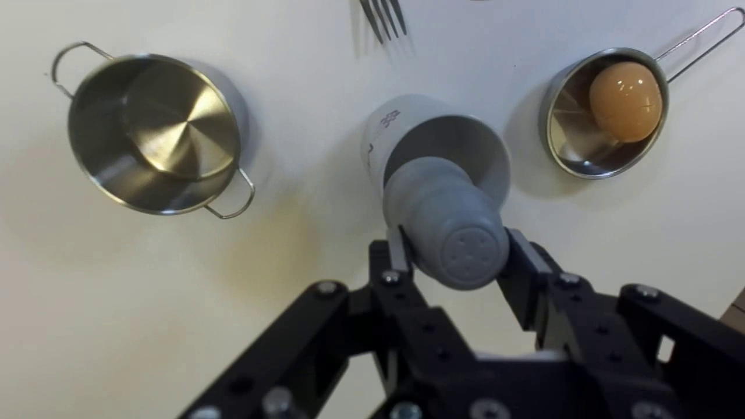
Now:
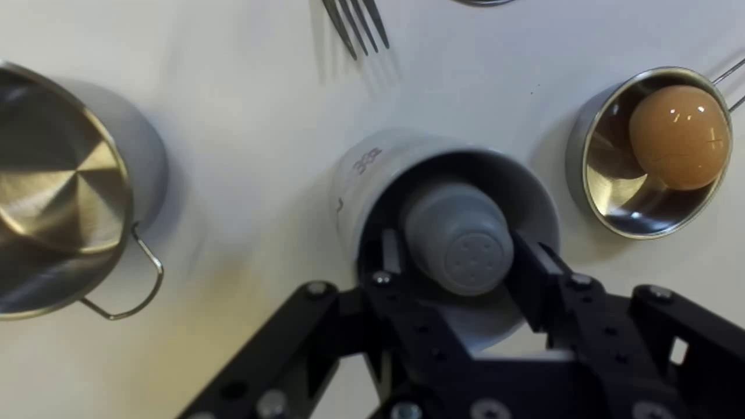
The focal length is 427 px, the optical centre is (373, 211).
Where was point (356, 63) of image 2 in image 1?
[382, 45]
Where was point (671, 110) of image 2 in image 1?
[619, 81]
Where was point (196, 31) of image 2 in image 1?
[269, 21]
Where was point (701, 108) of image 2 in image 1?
[640, 81]
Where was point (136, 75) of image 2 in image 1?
[228, 53]
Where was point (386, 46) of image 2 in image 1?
[405, 33]
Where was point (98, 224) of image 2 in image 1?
[203, 158]
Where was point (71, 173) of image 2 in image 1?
[185, 123]
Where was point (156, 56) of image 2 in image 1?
[242, 39]
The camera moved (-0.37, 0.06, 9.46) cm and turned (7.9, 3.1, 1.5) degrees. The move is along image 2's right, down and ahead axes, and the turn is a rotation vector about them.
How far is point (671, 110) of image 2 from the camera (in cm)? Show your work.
Match in image 1: (619, 81)
Lens distortion: small
With the camera's turn undone = (619, 81) rotated by (-7.9, -3.1, -1.5) degrees = (579, 140)
Disparity in x = 579 - 671 = -92 px
Pixels from centre = 579 - 373 = 206 px
Depth = (focal length * move right - pixels from centre * move ahead) / disparity = (427 * (-0.37) - 206 * 9.46) / (-92) = (-157.99 - 1948.76) / (-92) = -2106.75 / (-92) = 22.9 cm
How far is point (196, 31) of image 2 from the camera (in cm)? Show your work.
Match in image 1: (269, 21)
Lens distortion: small
With the camera's turn undone = (269, 21) rotated by (-7.9, -3.1, -1.5) degrees = (246, 89)
Disparity in y = 89 - 31 = 58 px
Pixels from centre = 89 - 211 = -122 px
Depth = (focal length * move down - pixels from centre * move ahead) / disparity = (427 * 0.06 - (-122) * 9.46) / 58 = (25.62 - (-1154.12)) / 58 = 1179.74 / 58 = 20.3 cm
